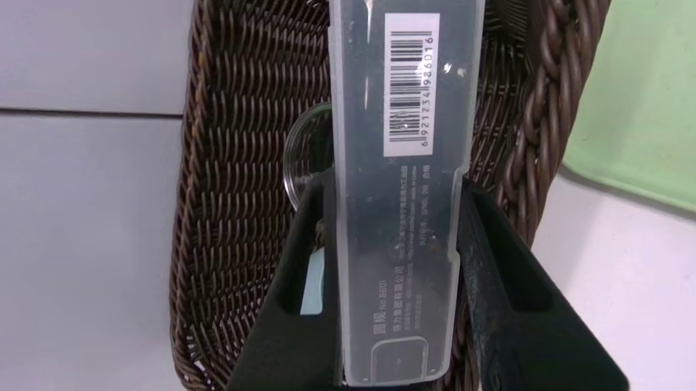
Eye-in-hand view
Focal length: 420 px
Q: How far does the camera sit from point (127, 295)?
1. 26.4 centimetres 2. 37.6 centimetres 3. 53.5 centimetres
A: 1
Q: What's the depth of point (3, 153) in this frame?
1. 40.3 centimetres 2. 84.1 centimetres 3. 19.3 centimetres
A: 3
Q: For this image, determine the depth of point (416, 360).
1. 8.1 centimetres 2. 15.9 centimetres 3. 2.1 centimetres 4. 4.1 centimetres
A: 2
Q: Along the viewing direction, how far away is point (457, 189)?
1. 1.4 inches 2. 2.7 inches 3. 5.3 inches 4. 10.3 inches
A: 3
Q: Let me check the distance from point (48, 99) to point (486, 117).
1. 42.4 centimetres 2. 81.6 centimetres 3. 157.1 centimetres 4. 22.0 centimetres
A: 4
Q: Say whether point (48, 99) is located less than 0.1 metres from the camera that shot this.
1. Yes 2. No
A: 2
